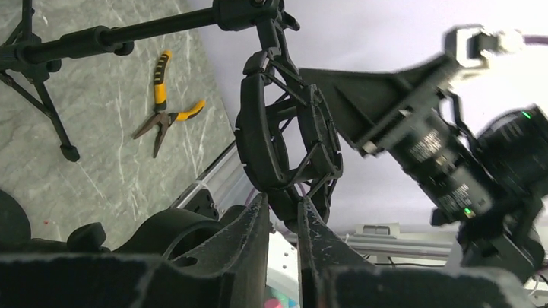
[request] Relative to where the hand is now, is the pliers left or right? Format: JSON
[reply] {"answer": "left"}
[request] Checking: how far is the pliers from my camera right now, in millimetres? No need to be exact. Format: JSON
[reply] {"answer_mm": 483}
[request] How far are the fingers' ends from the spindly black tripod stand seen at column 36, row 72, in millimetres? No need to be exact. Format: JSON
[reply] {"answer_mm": 272}
